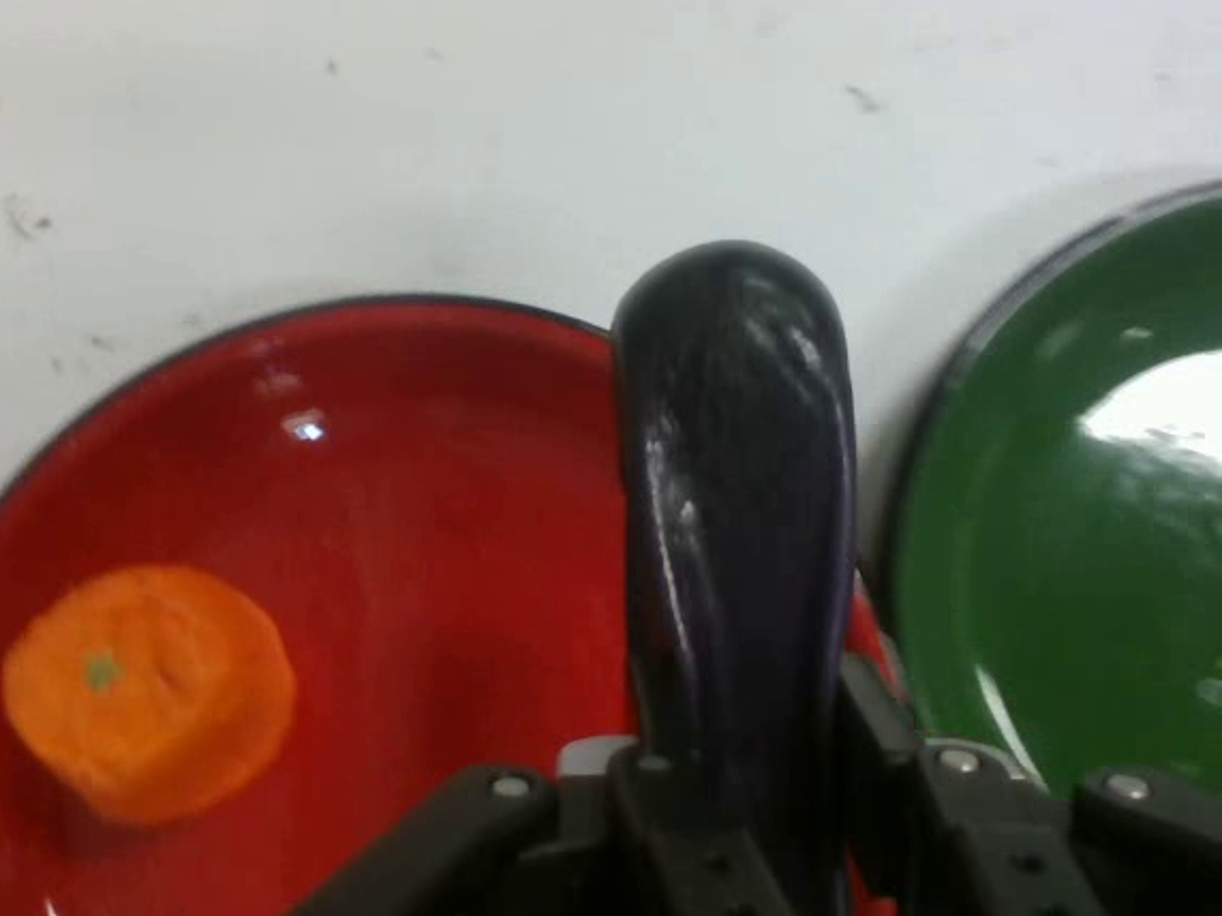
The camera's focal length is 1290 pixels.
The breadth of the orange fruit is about 60 millimetres.
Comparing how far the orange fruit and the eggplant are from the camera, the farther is the orange fruit.
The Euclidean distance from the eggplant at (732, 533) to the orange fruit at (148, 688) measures 181 millimetres.
